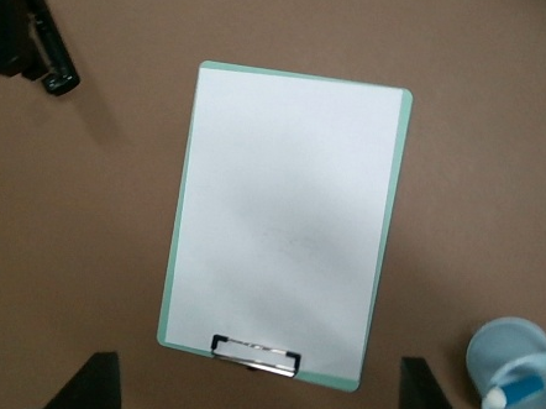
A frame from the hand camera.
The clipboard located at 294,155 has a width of 220 millimetres.
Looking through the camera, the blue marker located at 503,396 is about 358 millimetres away.
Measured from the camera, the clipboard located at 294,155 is 489 millimetres away.
